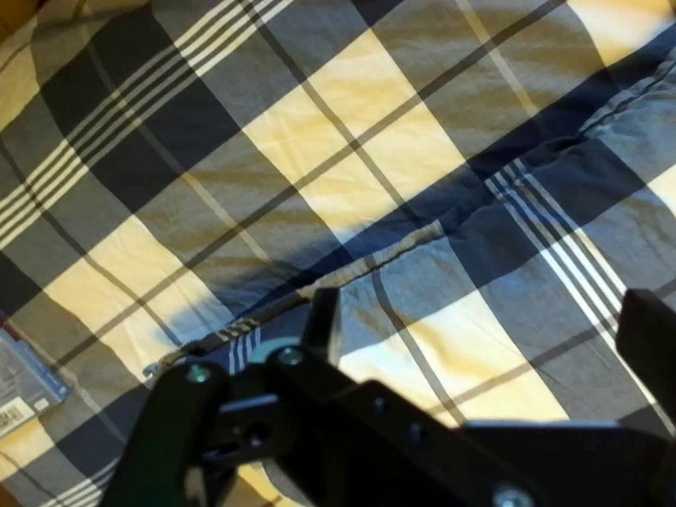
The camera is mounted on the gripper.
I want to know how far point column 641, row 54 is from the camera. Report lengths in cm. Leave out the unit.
45.5
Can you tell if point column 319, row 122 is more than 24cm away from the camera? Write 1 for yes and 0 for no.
1
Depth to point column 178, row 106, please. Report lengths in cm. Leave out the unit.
52.2
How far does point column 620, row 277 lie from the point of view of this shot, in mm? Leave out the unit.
387
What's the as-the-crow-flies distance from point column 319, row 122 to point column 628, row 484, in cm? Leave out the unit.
47.0
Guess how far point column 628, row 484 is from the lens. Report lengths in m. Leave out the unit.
0.078
